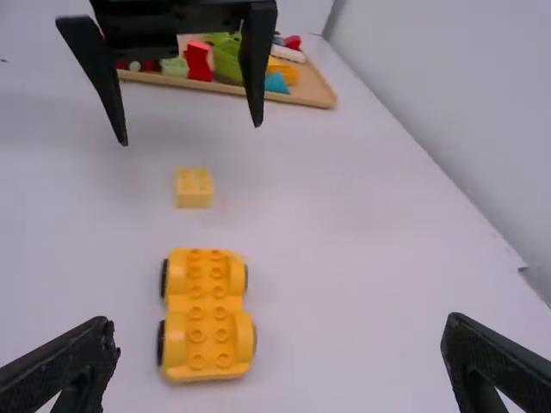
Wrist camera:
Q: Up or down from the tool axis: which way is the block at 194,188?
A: Down.
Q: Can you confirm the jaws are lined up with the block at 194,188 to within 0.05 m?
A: No.
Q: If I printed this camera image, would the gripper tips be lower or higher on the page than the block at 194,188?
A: Lower.
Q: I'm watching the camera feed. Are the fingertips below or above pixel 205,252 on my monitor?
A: Below.
